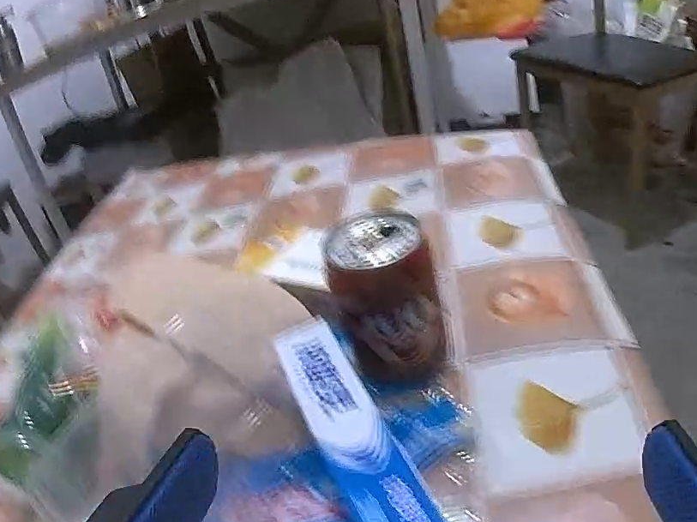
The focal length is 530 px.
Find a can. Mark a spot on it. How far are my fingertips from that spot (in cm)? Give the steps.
Where the fingertips would meet: pixel (429, 432), depth ≈ 12.9 cm
Can: pixel (377, 260), depth ≈ 28.2 cm
Forward = object depth − fingertip depth = 28.2 − 12.9 = 15.3 cm
Right of the fingertips ≈ -2.6 cm
Down from the fingertips ≈ -5.1 cm
Distance = √(forward² + right² + down²) = √(15.3² + (-2.6)² + (-5.1)²) = 16.3 cm
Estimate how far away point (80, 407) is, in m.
0.268
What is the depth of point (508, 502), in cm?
24.9
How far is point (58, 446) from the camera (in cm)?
24.5
